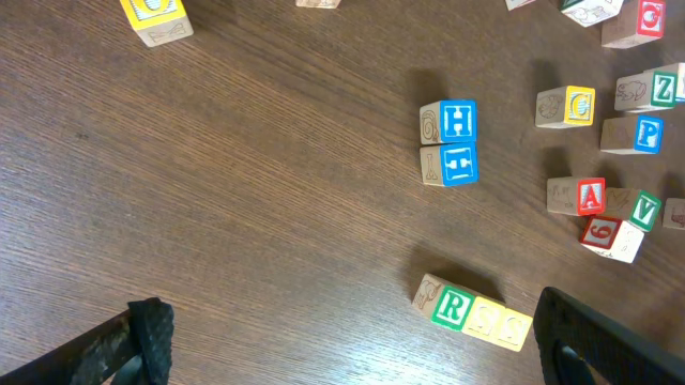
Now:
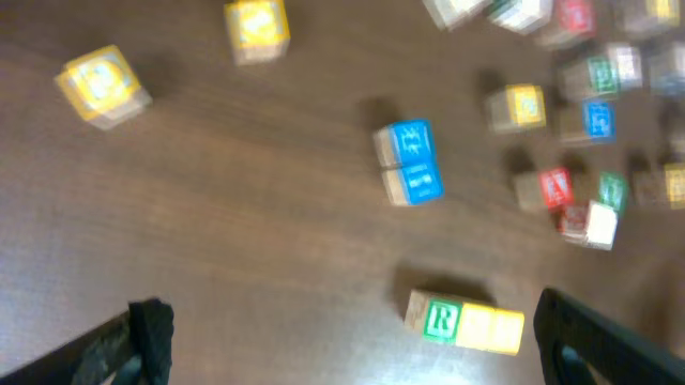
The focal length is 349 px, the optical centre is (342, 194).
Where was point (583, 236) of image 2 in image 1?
[605, 251]
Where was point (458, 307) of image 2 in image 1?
[470, 298]
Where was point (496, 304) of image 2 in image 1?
[504, 303]
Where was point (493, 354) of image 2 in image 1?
[492, 350]
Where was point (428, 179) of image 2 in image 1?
[465, 163]
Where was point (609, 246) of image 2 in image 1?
[629, 265]
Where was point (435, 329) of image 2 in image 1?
[443, 316]
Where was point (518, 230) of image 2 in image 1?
[541, 233]
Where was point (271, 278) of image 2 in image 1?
[289, 235]
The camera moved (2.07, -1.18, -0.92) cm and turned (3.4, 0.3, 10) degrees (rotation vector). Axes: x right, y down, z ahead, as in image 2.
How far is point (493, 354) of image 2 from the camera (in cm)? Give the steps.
In image 1: (492, 350)
Lens distortion: small
With the camera's turn undone = (492, 350) rotated by (-3.4, -0.3, -10) degrees = (521, 346)
Shift in x = 521 − 493 = 28 px
Pixels from centre = 521 − 342 = 179 px
Depth = (focal length × move right − pixels from centre × move ahead) / shift = (349 × 2.07 − 179 × (-0.92)) / 28 = (722.43 − (-164.68)) / 28 = 887.11 / 28 = 31.7 cm
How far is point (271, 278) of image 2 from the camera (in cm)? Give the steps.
In image 1: (289, 235)
Lens distortion: small
With the camera's turn undone = (289, 235) rotated by (-3.4, -0.3, -10) degrees = (296, 265)
Shift in x = 296 − 271 = 25 px
Pixels from centre = 296 − 342 = -46 px
Depth = (focal length × move right − pixels from centre × move ahead) / shift = (349 × 2.07 − (-46) × (-0.92)) / 25 = (722.43 − 42.32) / 25 = 680.11 / 25 = 27.2 cm
